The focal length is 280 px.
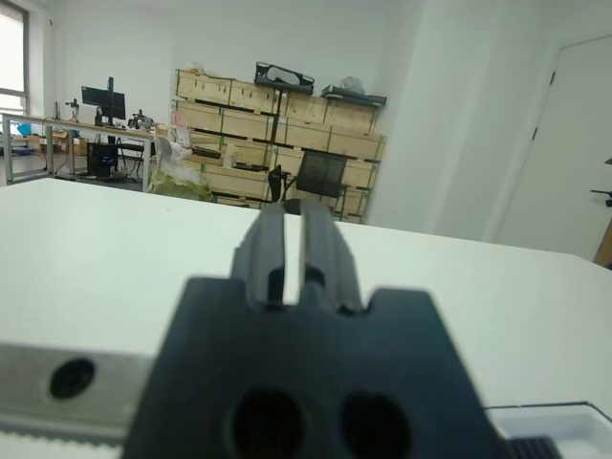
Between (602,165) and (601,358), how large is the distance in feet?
7.25

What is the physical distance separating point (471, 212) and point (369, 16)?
2.27 meters

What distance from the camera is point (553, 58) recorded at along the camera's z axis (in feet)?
7.18

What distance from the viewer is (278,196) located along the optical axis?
8.402 ft

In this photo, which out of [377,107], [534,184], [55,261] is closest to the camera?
[55,261]

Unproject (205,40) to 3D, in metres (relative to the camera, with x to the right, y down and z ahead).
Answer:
(-0.904, -2.049, 3.028)

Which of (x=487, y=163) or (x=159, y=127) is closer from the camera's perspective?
(x=487, y=163)

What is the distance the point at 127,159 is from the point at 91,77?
3.398 ft

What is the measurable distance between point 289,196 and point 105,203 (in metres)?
2.19

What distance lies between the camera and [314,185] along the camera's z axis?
8.598 feet

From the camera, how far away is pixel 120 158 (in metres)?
3.52

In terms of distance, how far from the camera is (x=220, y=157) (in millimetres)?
2809

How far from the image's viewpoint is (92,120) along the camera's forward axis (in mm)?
3072

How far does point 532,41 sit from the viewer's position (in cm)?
222.9

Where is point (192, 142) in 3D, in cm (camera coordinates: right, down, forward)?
(-99.9, -92.2, 292.2)

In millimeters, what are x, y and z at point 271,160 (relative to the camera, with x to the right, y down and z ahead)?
(-186, -728, 2899)

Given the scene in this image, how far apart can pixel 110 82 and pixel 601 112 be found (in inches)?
173.66

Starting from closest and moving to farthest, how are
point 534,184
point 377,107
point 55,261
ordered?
point 55,261, point 534,184, point 377,107

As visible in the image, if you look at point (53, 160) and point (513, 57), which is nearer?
point (513, 57)

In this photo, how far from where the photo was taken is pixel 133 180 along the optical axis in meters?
3.51

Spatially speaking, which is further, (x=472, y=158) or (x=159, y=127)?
(x=159, y=127)

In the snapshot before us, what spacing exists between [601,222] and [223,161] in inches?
112.87

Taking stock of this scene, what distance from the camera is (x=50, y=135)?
321.0 cm
